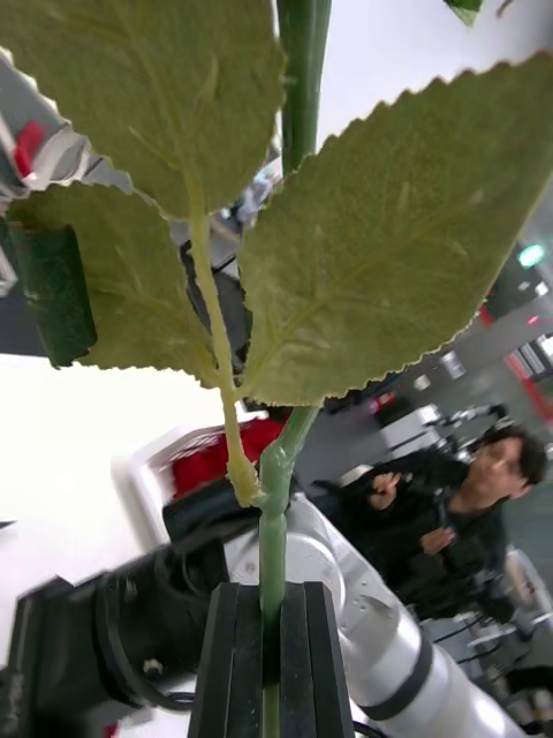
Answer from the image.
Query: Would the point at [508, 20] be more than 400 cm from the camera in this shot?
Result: no
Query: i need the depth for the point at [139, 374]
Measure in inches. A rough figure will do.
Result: about 31 in
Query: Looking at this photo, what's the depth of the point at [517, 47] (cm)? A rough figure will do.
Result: about 296 cm
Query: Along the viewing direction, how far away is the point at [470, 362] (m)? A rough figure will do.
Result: about 4.92 m
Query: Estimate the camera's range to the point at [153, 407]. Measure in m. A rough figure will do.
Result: about 0.76 m
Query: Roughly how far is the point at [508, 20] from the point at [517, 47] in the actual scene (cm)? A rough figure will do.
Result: about 31 cm
